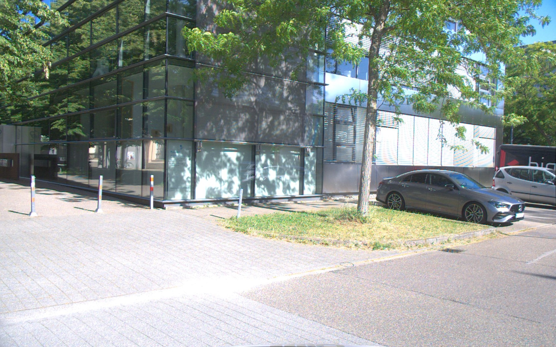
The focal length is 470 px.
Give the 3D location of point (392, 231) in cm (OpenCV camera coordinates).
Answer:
(253, 133, 1077)

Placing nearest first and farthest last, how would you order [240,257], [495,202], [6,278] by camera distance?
[6,278]
[240,257]
[495,202]

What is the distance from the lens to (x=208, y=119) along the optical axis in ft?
44.5

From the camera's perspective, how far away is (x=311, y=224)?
1099cm

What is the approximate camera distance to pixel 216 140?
13761 millimetres

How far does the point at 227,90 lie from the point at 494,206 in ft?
26.9

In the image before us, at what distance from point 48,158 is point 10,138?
3.27 metres

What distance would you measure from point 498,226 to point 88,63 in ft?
94.2

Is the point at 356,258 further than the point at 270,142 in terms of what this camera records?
No

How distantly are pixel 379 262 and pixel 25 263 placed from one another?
5608 mm

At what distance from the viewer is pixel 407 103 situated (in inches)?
449

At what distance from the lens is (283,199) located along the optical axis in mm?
15884

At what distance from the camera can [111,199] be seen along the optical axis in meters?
14.8

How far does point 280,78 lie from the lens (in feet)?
50.3

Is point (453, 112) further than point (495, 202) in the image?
Yes

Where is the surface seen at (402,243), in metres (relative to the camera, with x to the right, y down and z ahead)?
(2.49, 1.44, 9.69)

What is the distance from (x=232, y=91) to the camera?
43.0ft

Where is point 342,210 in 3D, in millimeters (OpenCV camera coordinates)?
(1734, 1107, 13499)

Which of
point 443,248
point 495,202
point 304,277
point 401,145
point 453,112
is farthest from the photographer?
point 401,145

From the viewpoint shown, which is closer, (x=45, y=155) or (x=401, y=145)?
(x=401, y=145)

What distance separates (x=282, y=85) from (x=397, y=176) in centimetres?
486

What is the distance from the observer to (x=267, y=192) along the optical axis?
617 inches

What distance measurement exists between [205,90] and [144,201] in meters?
3.67
